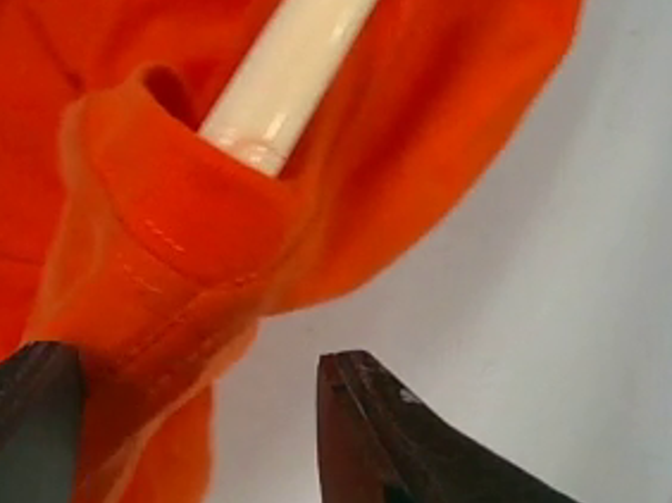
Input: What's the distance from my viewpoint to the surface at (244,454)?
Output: About 43.7 cm
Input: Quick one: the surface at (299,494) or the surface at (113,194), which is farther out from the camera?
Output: The surface at (299,494)
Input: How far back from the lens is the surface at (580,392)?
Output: About 47.0 cm
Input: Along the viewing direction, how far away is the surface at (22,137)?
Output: About 42.5 cm
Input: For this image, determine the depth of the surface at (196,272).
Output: About 14.2 cm
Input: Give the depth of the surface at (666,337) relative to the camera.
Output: About 48.3 cm
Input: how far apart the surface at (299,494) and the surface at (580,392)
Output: About 14.7 cm
